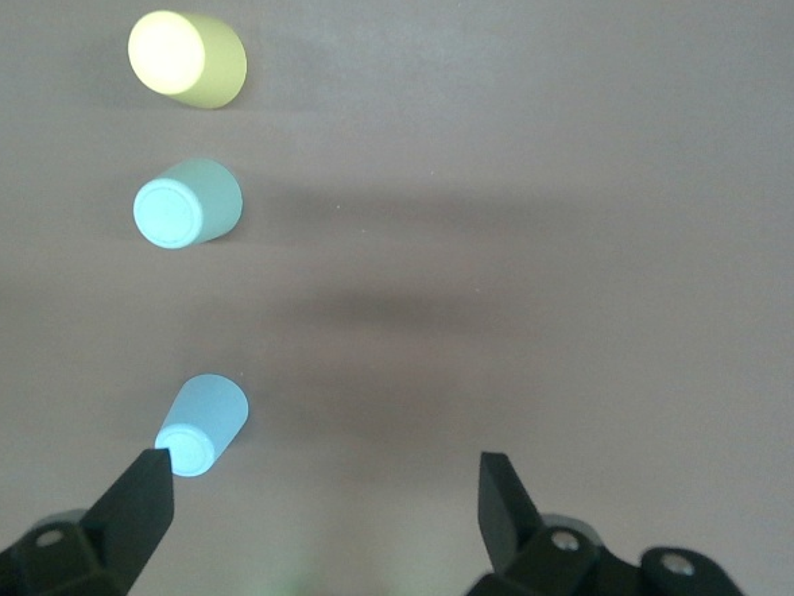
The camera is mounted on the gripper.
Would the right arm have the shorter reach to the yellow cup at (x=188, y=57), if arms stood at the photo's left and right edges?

no

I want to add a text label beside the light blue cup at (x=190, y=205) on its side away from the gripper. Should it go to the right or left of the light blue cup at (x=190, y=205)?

left

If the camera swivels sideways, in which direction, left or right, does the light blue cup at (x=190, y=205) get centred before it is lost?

left

